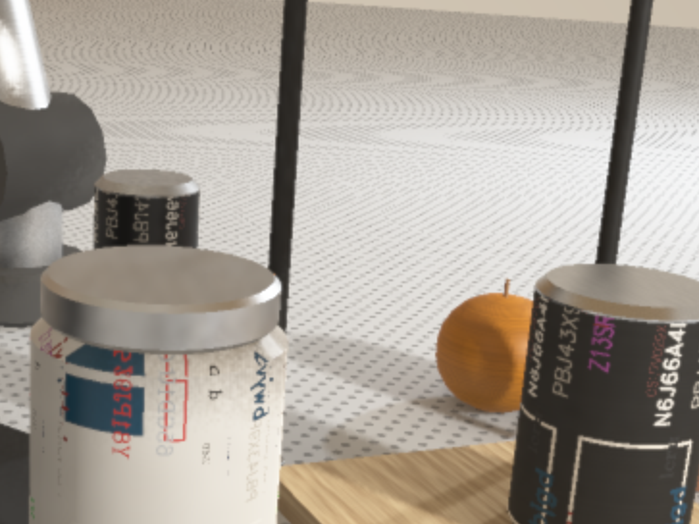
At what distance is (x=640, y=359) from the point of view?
1.631 ft

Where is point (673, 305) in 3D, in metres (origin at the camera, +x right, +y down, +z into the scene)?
(0.122, 0.017, 0.501)

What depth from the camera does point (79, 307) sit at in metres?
0.361

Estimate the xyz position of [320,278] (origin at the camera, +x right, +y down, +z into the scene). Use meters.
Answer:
(-0.023, 0.013, 0.989)

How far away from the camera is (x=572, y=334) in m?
0.505

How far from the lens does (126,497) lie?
0.366 m

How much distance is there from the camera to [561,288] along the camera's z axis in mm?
514

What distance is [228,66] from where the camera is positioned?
8.296ft

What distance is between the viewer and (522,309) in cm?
71.0

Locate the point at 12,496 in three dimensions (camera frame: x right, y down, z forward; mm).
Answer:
(-147, 102, 541)

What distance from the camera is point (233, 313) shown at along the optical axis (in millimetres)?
366

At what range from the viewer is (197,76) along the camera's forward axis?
232.8 cm
